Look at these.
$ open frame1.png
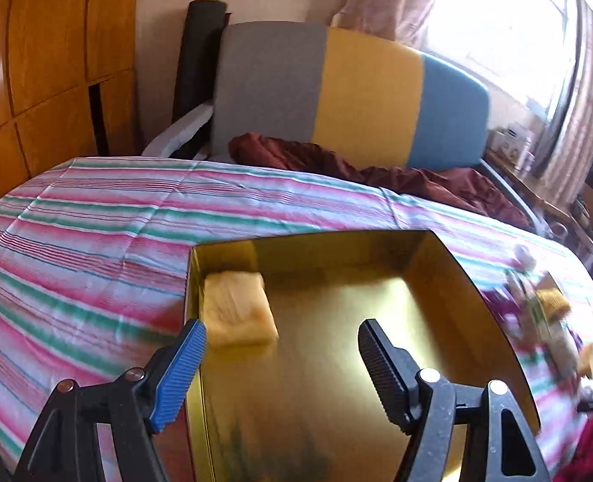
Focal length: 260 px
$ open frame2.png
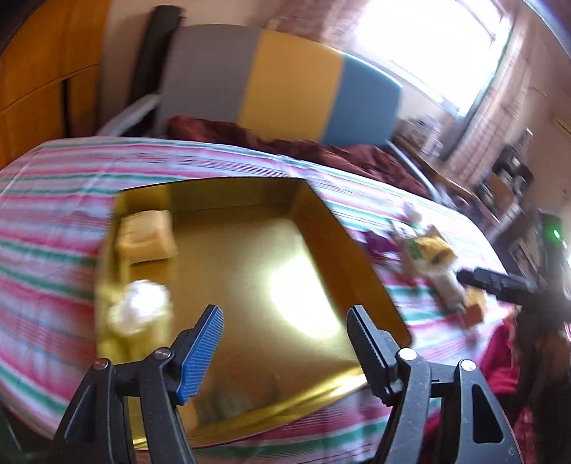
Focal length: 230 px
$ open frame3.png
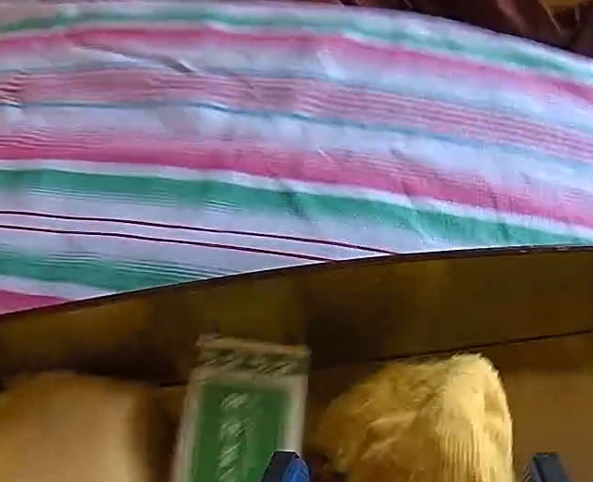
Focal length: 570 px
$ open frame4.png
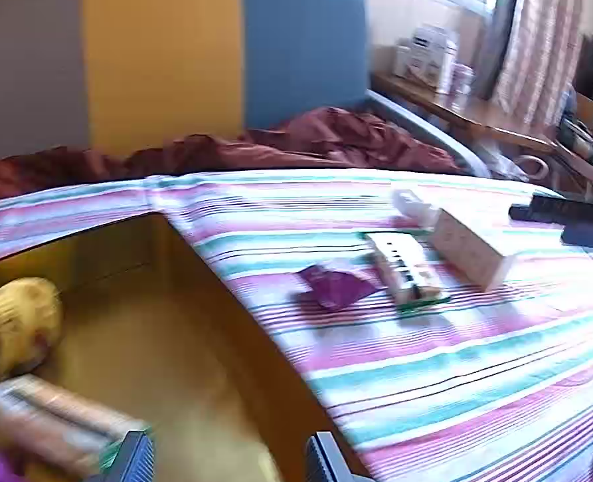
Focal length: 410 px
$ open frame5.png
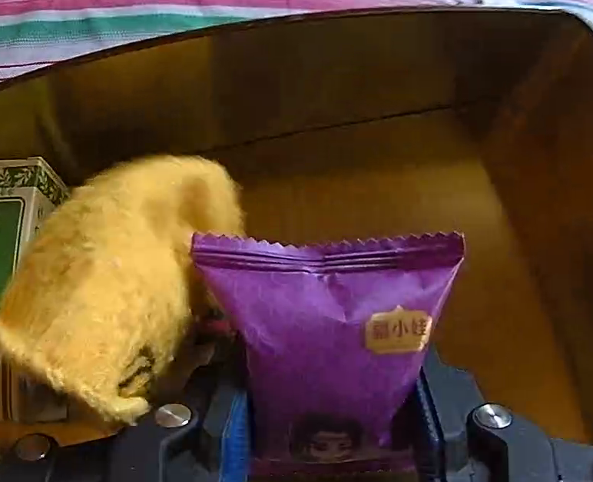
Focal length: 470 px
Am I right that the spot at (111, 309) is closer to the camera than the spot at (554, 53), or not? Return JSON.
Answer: {"answer": true}
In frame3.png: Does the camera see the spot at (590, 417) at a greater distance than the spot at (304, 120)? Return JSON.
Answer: {"answer": false}
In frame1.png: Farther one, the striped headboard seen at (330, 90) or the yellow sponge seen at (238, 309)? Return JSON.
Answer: {"answer": "striped headboard"}
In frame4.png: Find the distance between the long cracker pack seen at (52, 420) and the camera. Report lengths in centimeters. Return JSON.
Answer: {"answer_cm": 17.2}
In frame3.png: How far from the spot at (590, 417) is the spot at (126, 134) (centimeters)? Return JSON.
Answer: {"answer_cm": 22.8}
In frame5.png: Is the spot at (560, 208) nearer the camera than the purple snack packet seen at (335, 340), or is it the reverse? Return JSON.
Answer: {"answer": "purple snack packet seen at (335, 340)"}
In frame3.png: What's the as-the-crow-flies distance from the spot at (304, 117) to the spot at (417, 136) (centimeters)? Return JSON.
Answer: {"answer_cm": 5.2}
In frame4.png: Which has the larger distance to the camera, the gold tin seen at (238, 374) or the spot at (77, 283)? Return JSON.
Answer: {"answer": "spot at (77, 283)"}
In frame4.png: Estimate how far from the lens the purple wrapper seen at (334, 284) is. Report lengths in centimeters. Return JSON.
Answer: {"answer_cm": 32.6}
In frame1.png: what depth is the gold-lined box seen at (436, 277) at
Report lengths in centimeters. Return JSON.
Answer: {"answer_cm": 27.4}
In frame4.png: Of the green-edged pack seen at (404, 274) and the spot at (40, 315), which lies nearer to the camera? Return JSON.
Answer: {"answer": "spot at (40, 315)"}
